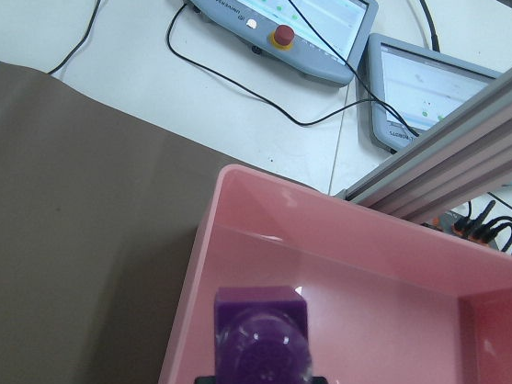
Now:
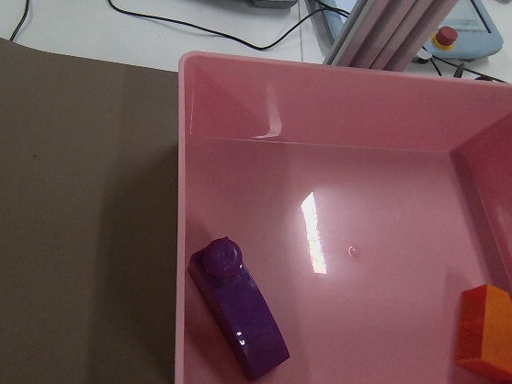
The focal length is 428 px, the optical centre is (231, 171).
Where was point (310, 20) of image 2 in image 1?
[355, 107]
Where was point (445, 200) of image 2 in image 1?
[440, 347]
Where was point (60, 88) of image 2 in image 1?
[98, 143]
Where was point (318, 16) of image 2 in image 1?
[364, 104]
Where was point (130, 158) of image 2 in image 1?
[147, 232]
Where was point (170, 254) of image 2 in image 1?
[160, 343]
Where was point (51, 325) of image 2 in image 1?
out of view
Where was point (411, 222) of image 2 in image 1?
[401, 363]
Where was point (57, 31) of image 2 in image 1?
[110, 61]
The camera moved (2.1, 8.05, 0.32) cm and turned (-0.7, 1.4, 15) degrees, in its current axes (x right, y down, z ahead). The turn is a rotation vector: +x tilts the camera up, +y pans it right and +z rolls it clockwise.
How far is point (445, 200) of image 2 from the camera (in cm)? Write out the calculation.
Same point in image 1: (440, 347)
Lens distortion: small
Without the rotation = (440, 347) rotated by (0.7, -1.4, -15) degrees = (463, 281)
Shift in y = 281 - 200 = 81 px
Pixels from centre = 281 - 171 = 110 px
Depth = (focal length × move down - pixels from centre × move ahead) / shift = (428 × 8.05 - 110 × 0.32) / 81 = (3445.4 - 35.2) / 81 = 3410.2 / 81 = 42.1 cm
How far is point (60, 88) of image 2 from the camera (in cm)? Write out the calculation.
Same point in image 1: (98, 143)
Lens distortion: small
Without the rotation = (98, 143) rotated by (0.7, -1.4, -15) degrees = (83, 175)
Shift in y = 175 - 88 = 87 px
Pixels from centre = 175 - 171 = 4 px
Depth = (focal length × move down - pixels from centre × move ahead) / shift = (428 × 8.05 - 4 × 0.32) / 87 = (3445.4 - 1.28) / 87 = 3444.12 / 87 = 39.6 cm
